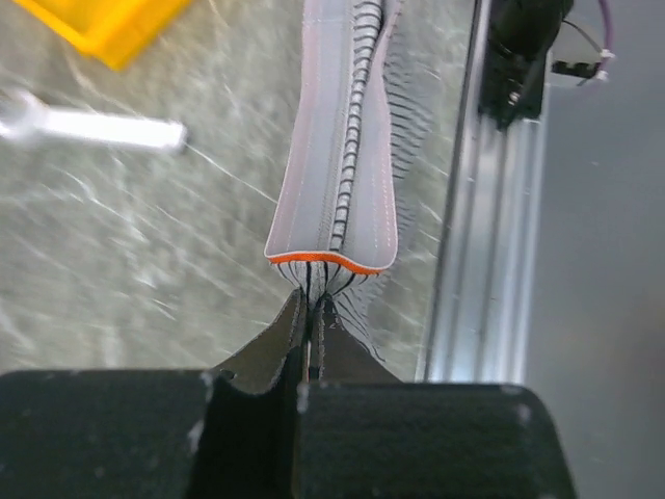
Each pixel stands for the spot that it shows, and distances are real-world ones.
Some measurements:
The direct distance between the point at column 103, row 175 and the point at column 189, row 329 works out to 20 centimeters.
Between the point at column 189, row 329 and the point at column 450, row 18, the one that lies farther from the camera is the point at column 450, row 18.
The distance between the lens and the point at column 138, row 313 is 41 centimeters.
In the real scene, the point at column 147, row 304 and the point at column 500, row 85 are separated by 45 centimeters, point to point.
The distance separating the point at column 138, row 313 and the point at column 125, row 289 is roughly 3 centimeters.
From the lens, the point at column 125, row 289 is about 41 centimeters away.
